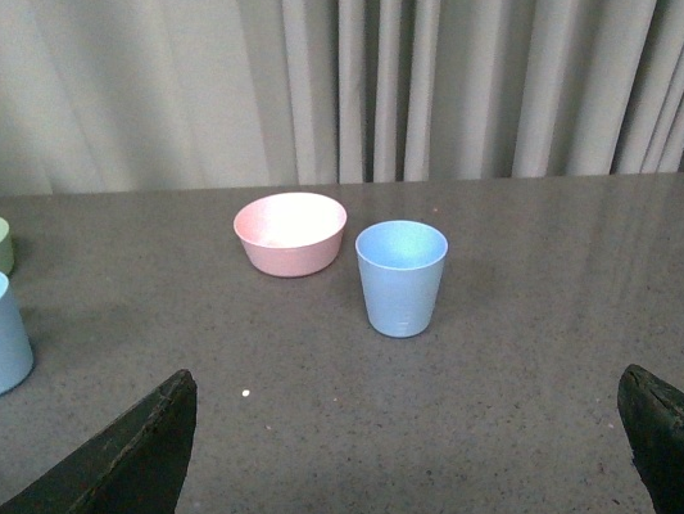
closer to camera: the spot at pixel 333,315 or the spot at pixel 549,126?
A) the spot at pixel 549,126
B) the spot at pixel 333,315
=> B
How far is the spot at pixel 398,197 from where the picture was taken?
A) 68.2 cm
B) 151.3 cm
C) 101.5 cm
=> A
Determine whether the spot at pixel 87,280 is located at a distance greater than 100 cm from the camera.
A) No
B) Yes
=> A
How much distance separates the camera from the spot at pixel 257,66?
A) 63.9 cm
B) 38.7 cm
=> A
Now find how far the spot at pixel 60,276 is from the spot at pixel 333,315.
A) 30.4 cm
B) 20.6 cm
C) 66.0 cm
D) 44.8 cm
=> A
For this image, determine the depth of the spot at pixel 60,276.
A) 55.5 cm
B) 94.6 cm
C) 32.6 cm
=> A
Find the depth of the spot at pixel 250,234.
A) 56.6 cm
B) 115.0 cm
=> A
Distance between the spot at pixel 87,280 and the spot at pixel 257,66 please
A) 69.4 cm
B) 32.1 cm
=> B
